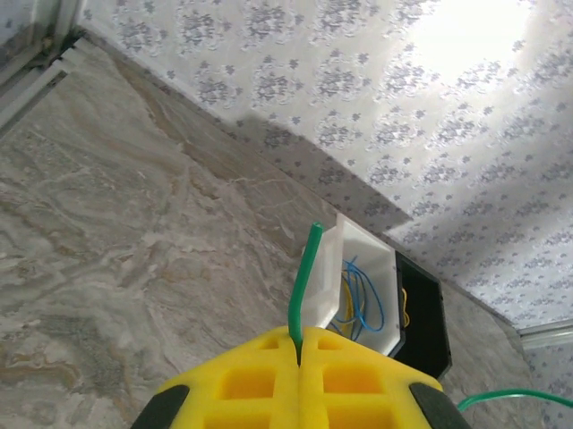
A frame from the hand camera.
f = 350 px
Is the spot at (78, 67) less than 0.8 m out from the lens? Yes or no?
Yes.
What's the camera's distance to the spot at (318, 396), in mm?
Approximately 61 mm.
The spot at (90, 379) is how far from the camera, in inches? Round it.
Approximately 12 in.
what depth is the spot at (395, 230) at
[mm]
Approximately 690 mm.
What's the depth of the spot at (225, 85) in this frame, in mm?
Approximately 489 mm.
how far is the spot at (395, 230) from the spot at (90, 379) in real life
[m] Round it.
Approximately 0.56 m.
